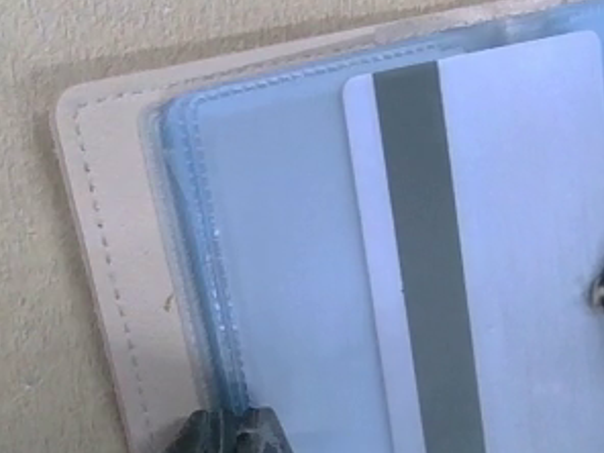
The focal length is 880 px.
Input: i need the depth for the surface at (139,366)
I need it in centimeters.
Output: 14.7 centimeters.
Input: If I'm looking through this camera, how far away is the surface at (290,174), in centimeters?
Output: 15.4 centimeters.
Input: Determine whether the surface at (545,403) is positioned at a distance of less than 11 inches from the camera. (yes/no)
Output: Yes.
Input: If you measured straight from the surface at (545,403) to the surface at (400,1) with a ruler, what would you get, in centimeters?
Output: 8.8 centimeters.
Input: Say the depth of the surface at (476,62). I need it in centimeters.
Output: 16.9 centimeters.
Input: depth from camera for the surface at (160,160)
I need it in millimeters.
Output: 145 millimeters.
